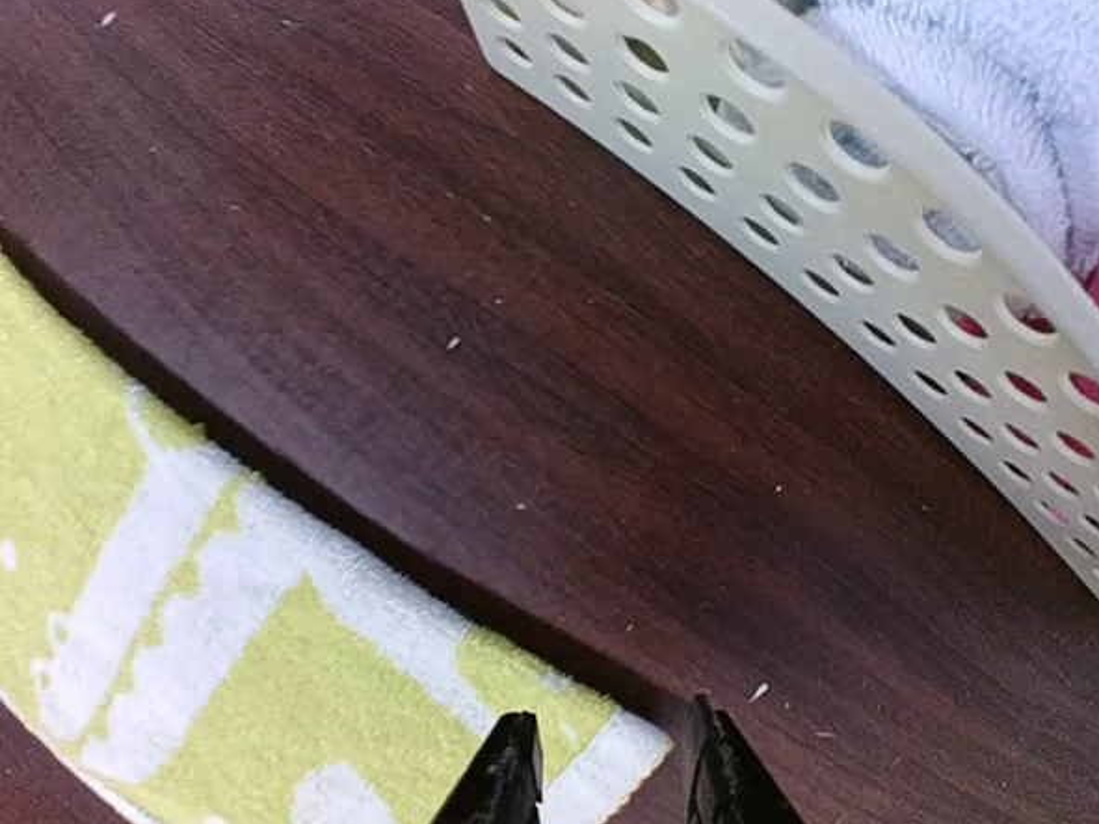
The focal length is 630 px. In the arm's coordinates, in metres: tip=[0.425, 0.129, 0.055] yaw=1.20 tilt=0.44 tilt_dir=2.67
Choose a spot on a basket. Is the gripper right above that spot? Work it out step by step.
Basket: pixel (800, 160)
Going straight down, the gripper lands at: (605, 652)
Offset right in the picture ~ 0.025 m
Offset up in the picture ~ 0.085 m
Picture right, in the arm's axes = (cos(yaw), sin(yaw)) = (cos(1.20), sin(1.20)) = (0.362, 0.932)
Picture up, in the arm's axes = (-sin(yaw), cos(yaw)) = (-0.932, 0.362)
Move = offset right * picture right + offset up * picture up = 0.025 * (0.362, 0.932) + 0.085 * (-0.932, 0.362) = (-0.070, 0.054) m
Target = tip + move = (0.425, 0.129) + (-0.070, 0.054) = (0.355, 0.183) m
Distance to move = sqrt((-0.070)**2 + 0.054**2) = 0.088 m
Lined up (within 0.02 m)? 0.088 >= 0.02, so no
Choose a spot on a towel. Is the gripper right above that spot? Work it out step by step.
Towel: pixel (1034, 62)
Going straight down, the gripper lands at: (605, 652)
Offset right in the picture ~ 0.055 m
Offset up in the picture ~ 0.096 m
Picture right, in the arm's axes = (cos(yaw), sin(yaw)) = (cos(1.20), sin(1.20)) = (0.362, 0.932)
Picture up, in the arm's axes = (-sin(yaw), cos(yaw)) = (-0.932, 0.362)
Move = offset right * picture right + offset up * picture up = 0.055 * (0.362, 0.932) + 0.096 * (-0.932, 0.362) = (-0.070, 0.086) m
Target = tip + move = (0.425, 0.129) + (-0.070, 0.086) = (0.355, 0.215) m
Distance to move = sqrt((-0.070)**2 + 0.086**2) = 0.111 m
Lined up (within 0.02 m)? 0.111 >= 0.02, so no
